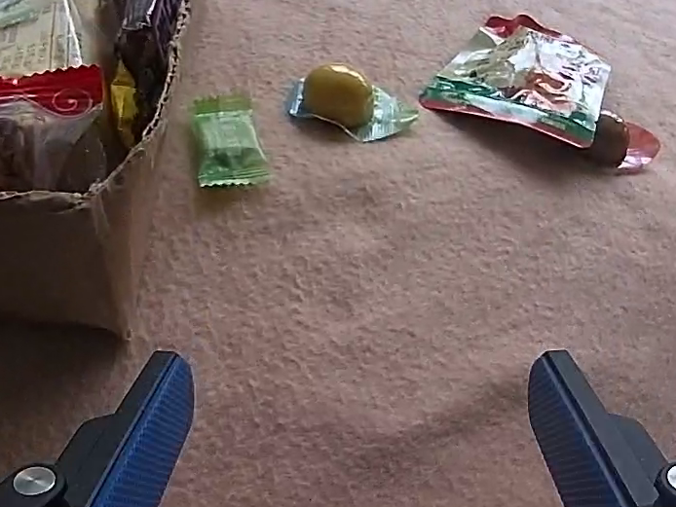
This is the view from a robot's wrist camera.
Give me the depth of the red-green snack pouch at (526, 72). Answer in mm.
256 millimetres

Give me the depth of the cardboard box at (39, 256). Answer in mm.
119 millimetres

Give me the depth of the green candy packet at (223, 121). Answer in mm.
213 millimetres

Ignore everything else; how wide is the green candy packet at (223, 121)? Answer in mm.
22 millimetres

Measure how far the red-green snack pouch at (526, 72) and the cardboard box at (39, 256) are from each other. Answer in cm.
21.1 centimetres

